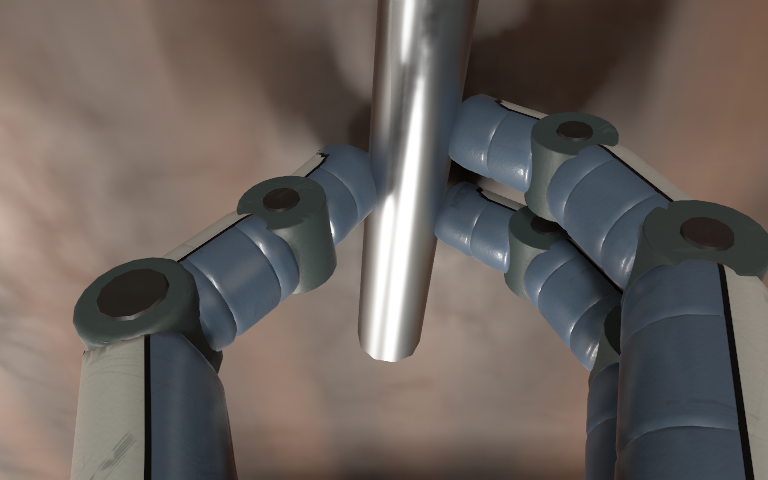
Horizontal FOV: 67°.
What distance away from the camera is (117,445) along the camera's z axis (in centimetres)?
6.4

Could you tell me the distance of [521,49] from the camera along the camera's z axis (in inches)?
4.22

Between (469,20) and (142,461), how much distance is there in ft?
0.25

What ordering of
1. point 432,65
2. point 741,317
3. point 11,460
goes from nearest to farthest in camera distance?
point 741,317 → point 432,65 → point 11,460

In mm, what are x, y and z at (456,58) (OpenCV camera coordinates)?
(12, -29, 93)

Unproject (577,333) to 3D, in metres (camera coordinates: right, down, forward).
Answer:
(0.031, 0.015, 0.092)

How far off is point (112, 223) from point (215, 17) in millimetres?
62

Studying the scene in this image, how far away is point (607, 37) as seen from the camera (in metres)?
0.10

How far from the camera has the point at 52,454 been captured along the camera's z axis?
22.2 cm

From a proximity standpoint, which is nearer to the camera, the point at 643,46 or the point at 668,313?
the point at 668,313

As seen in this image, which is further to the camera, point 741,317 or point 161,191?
point 161,191

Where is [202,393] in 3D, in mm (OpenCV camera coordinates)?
(-23, 19, 73)

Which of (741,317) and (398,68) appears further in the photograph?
(398,68)

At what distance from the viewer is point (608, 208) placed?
0.264 ft

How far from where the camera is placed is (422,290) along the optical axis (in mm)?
128

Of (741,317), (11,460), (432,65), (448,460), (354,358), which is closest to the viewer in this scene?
(741,317)

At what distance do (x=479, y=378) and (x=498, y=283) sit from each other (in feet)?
0.13

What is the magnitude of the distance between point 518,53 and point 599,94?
0.061 feet

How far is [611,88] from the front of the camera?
4.38 inches

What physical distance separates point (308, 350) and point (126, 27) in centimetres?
9.8

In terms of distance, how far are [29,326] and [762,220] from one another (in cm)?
19.6

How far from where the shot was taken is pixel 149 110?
0.12m

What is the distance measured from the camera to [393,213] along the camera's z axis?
0.367ft
